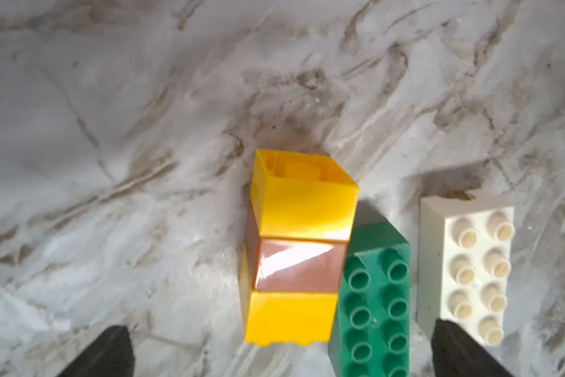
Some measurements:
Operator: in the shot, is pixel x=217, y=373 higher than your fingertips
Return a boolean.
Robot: false
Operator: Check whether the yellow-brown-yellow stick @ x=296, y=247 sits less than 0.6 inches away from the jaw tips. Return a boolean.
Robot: false
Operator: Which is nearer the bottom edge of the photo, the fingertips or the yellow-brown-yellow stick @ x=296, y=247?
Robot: the fingertips
